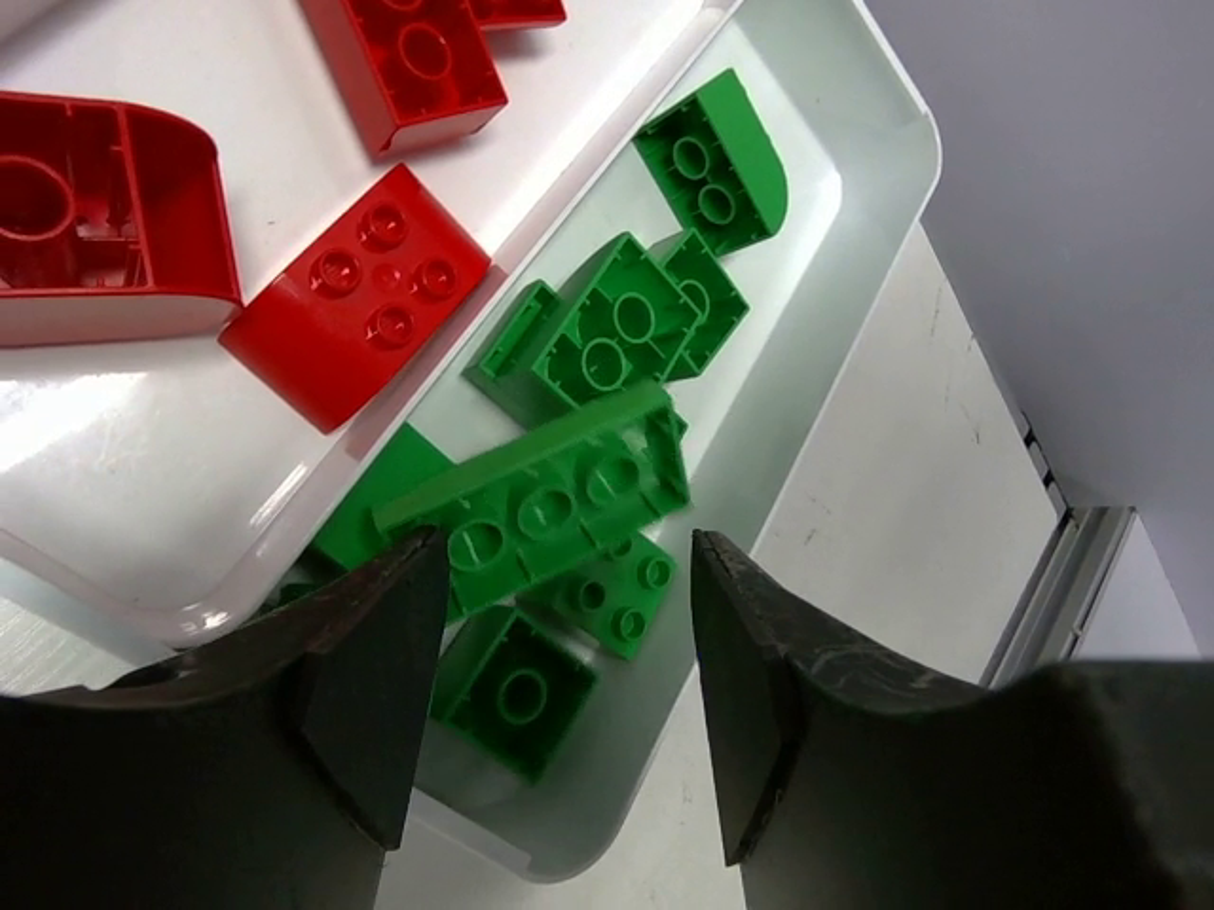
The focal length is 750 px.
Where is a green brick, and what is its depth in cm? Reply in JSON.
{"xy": [528, 510], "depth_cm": 16.0}
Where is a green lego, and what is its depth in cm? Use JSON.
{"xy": [710, 156], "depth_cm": 22.3}
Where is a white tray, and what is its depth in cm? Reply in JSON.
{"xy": [165, 488], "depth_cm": 15.8}
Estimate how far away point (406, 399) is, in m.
0.156
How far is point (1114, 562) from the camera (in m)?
0.414
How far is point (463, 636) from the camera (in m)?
0.190
